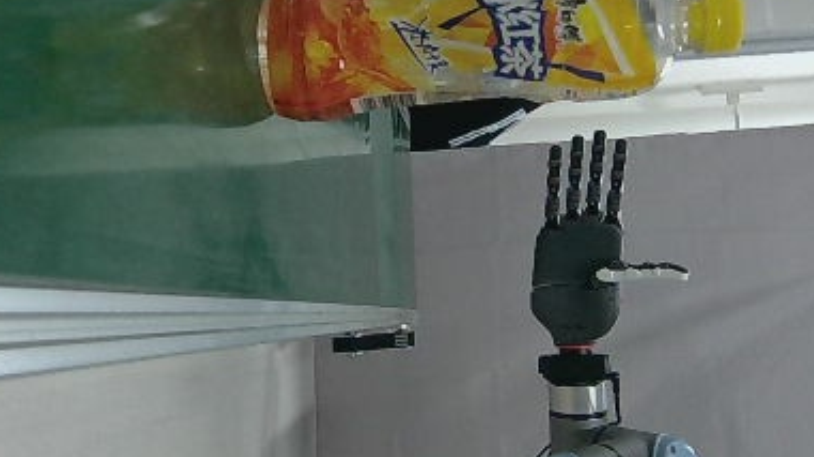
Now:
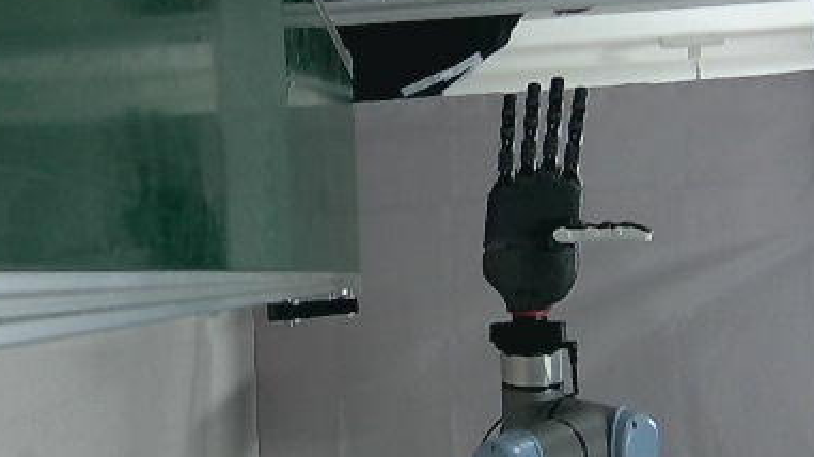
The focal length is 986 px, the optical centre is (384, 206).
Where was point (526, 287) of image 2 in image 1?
[572, 322]
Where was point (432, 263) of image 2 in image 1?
[482, 299]
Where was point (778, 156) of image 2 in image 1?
[811, 201]
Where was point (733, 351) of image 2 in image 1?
[770, 385]
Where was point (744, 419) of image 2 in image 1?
[780, 451]
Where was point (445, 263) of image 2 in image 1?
[494, 299]
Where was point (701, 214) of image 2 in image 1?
[738, 255]
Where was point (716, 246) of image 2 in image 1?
[752, 285]
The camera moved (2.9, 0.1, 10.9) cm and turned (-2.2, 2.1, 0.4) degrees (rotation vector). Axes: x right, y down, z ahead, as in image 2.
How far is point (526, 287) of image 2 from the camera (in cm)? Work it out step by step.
Same point in image 1: (572, 322)
Lens distortion: small
Corrected for the turn = (572, 322) rotated by (2.2, -2.1, -0.4) degrees = (535, 282)
Disparity in x = 535 - 526 = 9 px, too small to triangulate
Depth ≈ 98.3 cm
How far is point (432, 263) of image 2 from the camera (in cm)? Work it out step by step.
Same point in image 1: (482, 299)
Lens distortion: small
Corrected for the turn = (482, 299) rotated by (2.2, -2.1, -0.4) degrees = (446, 260)
Disparity in x = 446 - 432 = 14 px
Pixels from centre = 446 - 384 = 62 px
Depth = (focal length · move right - pixels from centre · move ahead) / disparity = (986 · 2.9 - 62 · 10.9) / 14 = (2859.4 - 675.8) / 14 = 2183.6 / 14 = 156.0 cm
